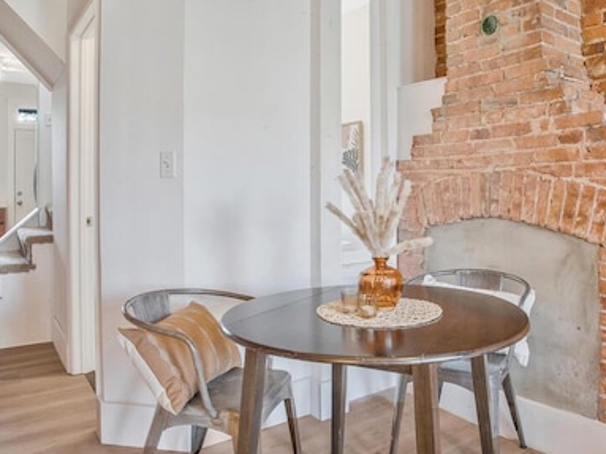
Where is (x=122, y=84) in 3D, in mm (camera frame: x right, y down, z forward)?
(-795, -641, 2410)

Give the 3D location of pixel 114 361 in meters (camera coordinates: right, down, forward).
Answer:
(-0.84, 0.61, 2.52)

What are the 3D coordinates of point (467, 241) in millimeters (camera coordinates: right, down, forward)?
(848, 72, 2606)

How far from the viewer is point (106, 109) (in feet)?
7.87

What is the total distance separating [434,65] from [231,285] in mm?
1869

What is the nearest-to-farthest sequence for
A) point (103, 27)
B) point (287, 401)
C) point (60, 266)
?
point (287, 401), point (103, 27), point (60, 266)

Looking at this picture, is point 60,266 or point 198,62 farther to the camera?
point 60,266

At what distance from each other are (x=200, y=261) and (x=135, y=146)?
2.00ft

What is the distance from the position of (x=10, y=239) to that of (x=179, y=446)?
3.21 metres

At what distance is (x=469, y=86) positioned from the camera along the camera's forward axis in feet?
8.55

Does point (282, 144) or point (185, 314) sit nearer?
point (185, 314)

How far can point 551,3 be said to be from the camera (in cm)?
227

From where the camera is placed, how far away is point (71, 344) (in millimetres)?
3430

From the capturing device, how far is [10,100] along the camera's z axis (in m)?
8.01

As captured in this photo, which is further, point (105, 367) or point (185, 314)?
point (105, 367)

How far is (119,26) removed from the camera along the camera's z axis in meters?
2.39

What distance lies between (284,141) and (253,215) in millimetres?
425

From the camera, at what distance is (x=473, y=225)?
257cm

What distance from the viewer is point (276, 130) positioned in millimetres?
2731

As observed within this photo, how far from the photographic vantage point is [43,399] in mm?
3087

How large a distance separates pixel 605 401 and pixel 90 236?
2.91 meters

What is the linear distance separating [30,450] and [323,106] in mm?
2092

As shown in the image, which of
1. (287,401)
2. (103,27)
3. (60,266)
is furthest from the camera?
(60,266)
